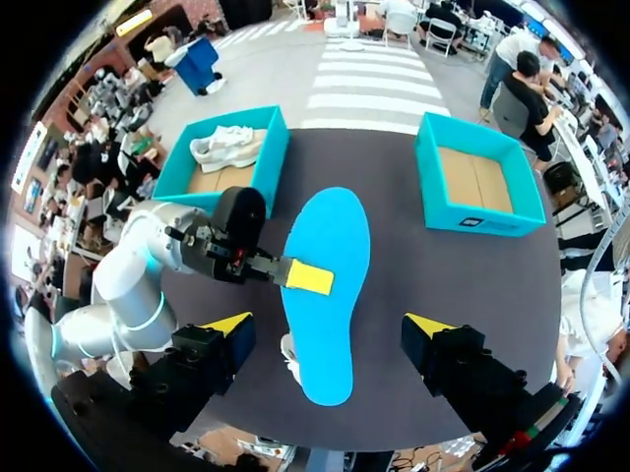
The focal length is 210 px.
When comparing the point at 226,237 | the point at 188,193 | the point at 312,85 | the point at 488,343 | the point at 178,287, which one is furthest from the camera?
the point at 312,85

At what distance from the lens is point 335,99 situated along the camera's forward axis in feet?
5.55

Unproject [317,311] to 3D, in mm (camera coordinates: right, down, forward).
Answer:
(-11, 66, 190)

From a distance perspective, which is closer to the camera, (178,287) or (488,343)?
(488,343)

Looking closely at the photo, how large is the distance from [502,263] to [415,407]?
1.541 feet

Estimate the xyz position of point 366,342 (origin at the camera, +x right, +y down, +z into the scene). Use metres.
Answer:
(0.088, 0.234, 0.437)

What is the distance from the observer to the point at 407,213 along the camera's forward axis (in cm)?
51.2

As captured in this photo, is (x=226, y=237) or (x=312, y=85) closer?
(x=226, y=237)

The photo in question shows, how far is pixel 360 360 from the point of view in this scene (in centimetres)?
42.6

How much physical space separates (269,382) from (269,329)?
14.5 cm

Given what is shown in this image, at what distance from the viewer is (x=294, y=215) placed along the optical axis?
0.53 m

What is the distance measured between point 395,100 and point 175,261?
221.6 cm

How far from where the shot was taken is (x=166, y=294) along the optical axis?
50.5 centimetres

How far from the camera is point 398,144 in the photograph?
57.5 centimetres

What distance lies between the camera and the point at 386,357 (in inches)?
16.61

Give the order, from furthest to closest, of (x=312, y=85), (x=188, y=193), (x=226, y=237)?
(x=312, y=85), (x=188, y=193), (x=226, y=237)

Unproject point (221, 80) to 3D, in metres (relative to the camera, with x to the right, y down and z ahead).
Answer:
(-1.544, -2.344, 2.005)

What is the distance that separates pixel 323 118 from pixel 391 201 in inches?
58.84

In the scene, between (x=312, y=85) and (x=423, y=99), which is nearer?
(x=423, y=99)

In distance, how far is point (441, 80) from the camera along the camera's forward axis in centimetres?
179.6

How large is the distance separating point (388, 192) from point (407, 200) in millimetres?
55

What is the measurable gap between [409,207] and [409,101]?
186.2 cm

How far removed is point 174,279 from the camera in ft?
1.70
